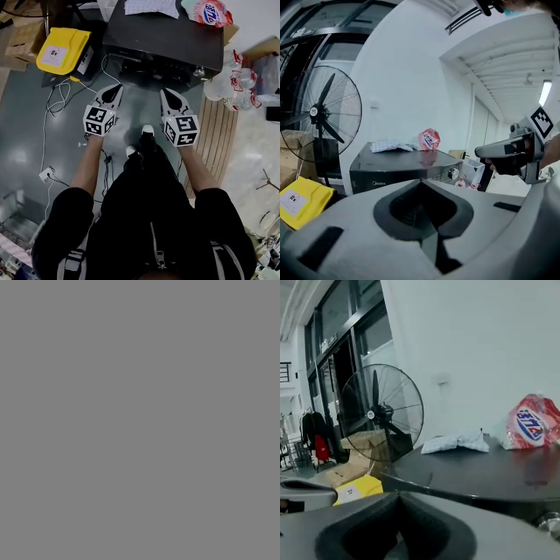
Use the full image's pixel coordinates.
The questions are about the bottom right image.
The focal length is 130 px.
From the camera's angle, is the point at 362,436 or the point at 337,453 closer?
the point at 362,436

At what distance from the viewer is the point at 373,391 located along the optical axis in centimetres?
96.9

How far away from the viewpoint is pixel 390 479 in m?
0.405

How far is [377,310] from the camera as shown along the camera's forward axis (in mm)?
1559

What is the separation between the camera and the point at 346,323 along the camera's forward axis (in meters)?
1.807

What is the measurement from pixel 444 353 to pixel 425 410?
48.4 cm

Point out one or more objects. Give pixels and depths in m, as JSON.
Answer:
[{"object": "machine", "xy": [508, 485], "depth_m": 0.264}]

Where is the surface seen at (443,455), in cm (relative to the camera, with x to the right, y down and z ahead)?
(9.3, 13.8, 51.3)

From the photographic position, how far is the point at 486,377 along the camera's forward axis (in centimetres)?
89.0

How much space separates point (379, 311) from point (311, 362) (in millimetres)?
3032

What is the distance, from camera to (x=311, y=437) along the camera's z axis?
236.1 centimetres

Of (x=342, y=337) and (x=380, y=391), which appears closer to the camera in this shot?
(x=380, y=391)

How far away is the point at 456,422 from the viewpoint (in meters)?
1.048

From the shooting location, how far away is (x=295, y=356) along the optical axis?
286.8 centimetres

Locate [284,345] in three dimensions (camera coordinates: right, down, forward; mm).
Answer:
(-4776, -2890, 2961)

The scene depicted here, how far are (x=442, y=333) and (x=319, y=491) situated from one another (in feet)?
3.925

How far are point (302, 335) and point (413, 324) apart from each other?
4485 millimetres

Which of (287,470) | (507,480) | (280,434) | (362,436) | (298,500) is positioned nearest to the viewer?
(298,500)
